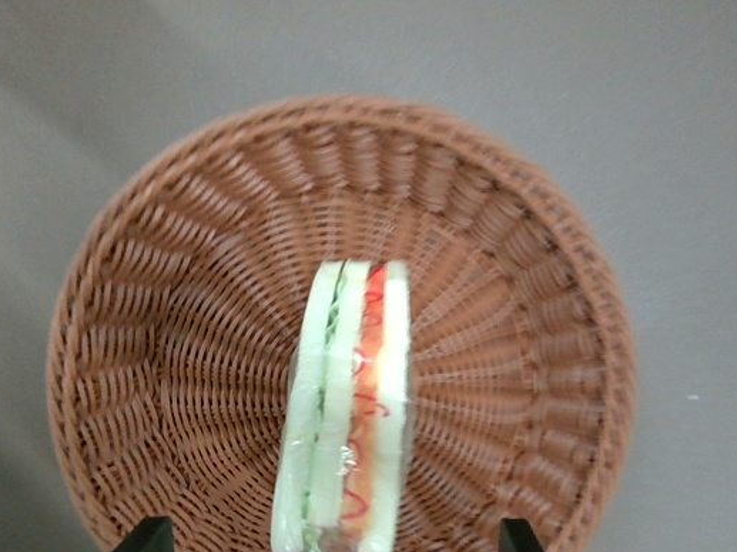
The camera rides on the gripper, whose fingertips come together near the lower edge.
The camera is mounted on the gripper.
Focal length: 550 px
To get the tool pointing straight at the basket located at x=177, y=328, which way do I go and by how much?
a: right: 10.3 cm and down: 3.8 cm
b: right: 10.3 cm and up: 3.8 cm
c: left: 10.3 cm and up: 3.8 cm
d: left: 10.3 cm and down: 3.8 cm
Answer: c
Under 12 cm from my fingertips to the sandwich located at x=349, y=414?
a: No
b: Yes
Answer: b
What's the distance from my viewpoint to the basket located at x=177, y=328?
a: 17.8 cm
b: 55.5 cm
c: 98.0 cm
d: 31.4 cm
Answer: d
